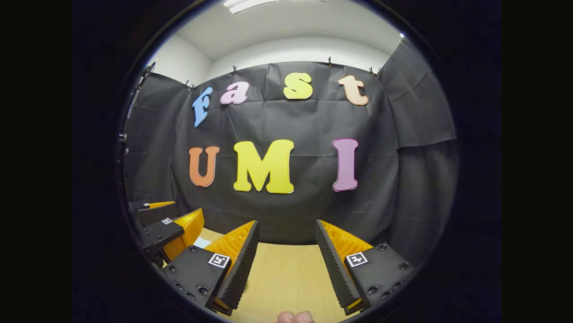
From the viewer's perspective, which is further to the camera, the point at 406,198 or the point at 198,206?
the point at 198,206

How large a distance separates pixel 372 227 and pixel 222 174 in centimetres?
94.0

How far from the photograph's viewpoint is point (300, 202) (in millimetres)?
722

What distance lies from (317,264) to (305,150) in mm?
642

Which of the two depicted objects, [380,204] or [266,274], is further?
[380,204]

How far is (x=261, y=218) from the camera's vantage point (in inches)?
29.81

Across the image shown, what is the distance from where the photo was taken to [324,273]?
0.480 m

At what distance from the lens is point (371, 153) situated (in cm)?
68.9

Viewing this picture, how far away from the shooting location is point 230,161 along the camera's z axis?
0.800 metres

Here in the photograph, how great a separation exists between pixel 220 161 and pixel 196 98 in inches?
26.78

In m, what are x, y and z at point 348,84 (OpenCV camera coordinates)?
(0.411, -0.654, 0.706)

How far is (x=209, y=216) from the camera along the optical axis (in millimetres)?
837

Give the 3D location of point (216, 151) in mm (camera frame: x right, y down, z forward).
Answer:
(-410, -164, 823)

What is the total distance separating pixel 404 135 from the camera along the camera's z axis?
24.52 inches

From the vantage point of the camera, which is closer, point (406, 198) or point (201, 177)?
point (406, 198)

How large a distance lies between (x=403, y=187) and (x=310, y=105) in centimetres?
75.9

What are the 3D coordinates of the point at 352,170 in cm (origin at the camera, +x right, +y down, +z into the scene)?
(34.8, -2.8, 68.2)

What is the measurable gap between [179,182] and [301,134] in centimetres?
93.1

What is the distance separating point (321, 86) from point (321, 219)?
863mm

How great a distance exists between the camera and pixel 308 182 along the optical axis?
0.717 m

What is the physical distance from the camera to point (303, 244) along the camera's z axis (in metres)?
0.742
